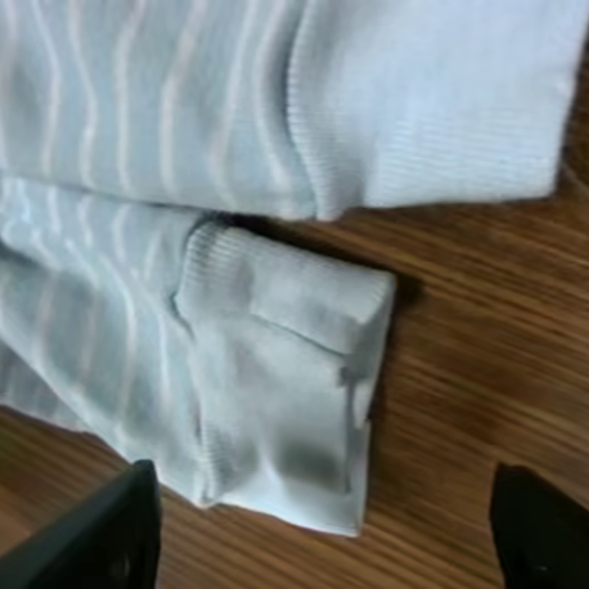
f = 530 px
1. Before the grasp: does the ribbed cuff @ [283, 310] fit within a 0.02 m grip aperture? (Y/N)
N
2. How far is the ribbed cuff @ [283, 310] to the cloth @ [51, 130]? Give it in metres. Round it. Just the number.
0.05
